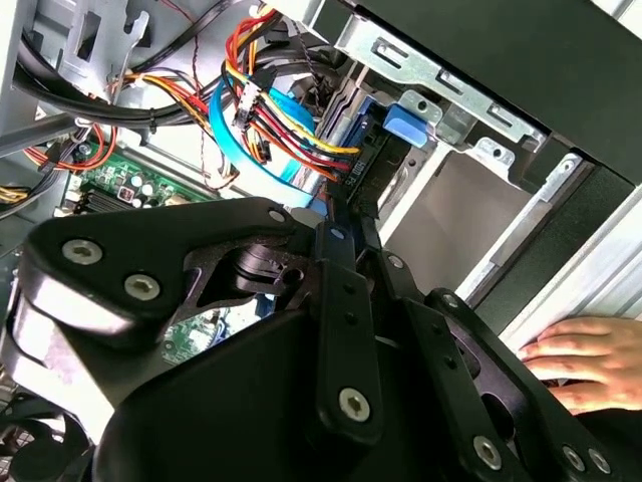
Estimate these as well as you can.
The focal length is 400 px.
Operator: distance camera the spot at pixel x=206, y=262
I need it in cm. Just the number.
Robot: 9.1
Operator: Which is at a greater distance from the camera, the spot at pixel x=367, y=311 or the spot at pixel x=590, y=43?
Robot: spot at pixel x=590, y=43
Operator: So how far away from us is the spot at pixel x=462, y=403 in this picture, in cm? Just the number.
Robot: 7.4
Operator: How much more remote from the camera is the spot at pixel x=39, y=447 than the spot at pixel x=359, y=38, in cm? Just the number.
Robot: 18.1
Operator: If you stretched a string from the spot at pixel x=590, y=43 straight to the spot at pixel x=462, y=403, how long would it be, in cm? Just the number.
Robot: 12.3
Operator: Report the depth value at the spot at pixel x=609, y=92. I need it in cm. Just the number.
Robot: 13.3
